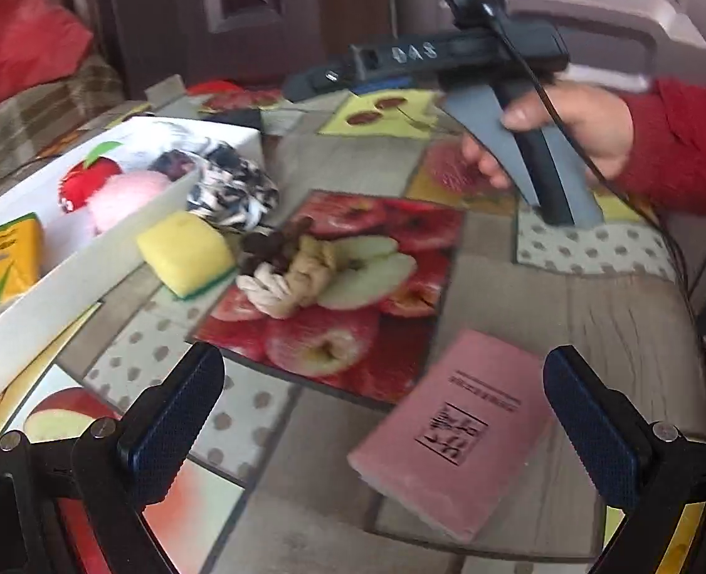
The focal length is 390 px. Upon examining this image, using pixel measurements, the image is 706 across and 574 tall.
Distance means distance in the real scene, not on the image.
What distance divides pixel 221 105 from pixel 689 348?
0.58 m

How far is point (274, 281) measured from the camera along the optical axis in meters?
0.19

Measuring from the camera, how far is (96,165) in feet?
0.90

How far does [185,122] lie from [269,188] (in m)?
0.18

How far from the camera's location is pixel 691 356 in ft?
0.47

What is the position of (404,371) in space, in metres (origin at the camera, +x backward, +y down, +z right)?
(-0.174, 0.039, 0.023)

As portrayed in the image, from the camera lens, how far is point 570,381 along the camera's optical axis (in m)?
0.09

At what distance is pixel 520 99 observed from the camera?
18.8 cm

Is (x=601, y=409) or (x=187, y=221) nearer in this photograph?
(x=601, y=409)

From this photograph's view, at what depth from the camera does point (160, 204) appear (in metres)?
0.24

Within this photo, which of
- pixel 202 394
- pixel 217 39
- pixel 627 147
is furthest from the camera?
pixel 217 39

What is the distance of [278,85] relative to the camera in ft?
2.48

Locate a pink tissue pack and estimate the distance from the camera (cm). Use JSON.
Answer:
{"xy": [454, 433], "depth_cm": 11.9}

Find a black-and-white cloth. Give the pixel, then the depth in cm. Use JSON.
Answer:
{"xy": [230, 192], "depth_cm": 24.0}

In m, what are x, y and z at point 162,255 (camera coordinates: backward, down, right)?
(-0.210, -0.016, -0.113)

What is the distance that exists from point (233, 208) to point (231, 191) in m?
0.01

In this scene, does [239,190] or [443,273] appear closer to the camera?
[443,273]

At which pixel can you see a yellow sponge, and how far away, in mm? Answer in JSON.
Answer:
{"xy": [186, 254], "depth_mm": 208}

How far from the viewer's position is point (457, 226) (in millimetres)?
247

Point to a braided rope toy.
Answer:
(291,274)

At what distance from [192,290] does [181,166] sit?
13.7 centimetres
